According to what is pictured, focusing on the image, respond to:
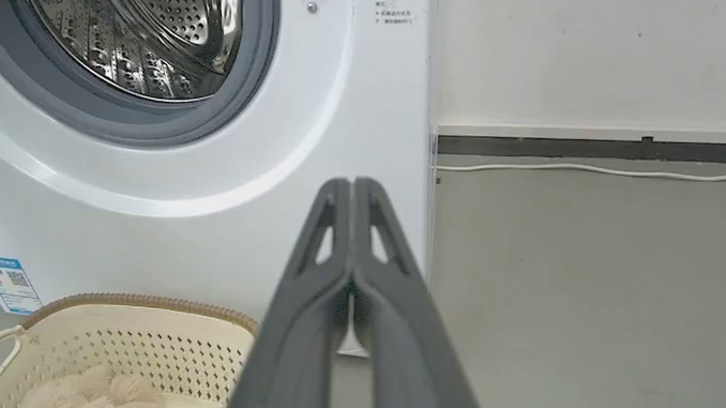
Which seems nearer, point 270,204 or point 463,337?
point 270,204

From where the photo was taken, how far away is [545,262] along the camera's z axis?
0.840m

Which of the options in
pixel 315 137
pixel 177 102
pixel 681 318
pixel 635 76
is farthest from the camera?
pixel 635 76

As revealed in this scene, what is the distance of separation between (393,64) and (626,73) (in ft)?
2.266

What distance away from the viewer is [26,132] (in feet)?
1.867

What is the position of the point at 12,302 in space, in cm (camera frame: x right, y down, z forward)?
(-50.2, 14.1, 73.6)

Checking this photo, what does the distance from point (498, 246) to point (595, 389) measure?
273 mm

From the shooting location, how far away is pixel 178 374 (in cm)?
63.5

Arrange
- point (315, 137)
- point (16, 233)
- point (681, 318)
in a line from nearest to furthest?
point (315, 137) < point (16, 233) < point (681, 318)

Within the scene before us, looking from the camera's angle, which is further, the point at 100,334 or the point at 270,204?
the point at 100,334

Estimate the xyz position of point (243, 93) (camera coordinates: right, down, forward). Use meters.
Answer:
(-0.115, -0.107, 0.495)

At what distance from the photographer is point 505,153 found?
1.070m

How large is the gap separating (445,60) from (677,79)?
0.408m

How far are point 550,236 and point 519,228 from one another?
0.051m

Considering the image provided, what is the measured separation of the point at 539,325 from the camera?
74.4 cm

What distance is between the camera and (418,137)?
0.473 meters

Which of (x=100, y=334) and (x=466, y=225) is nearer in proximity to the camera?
(x=100, y=334)

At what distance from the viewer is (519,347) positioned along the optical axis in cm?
71.7

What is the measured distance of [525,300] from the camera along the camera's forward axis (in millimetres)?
781

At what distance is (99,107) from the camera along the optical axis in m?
0.561

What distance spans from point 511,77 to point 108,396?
0.822 m

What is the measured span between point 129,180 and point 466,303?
1.607ft

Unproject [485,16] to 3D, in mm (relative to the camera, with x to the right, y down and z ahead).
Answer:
(219, -335, 923)
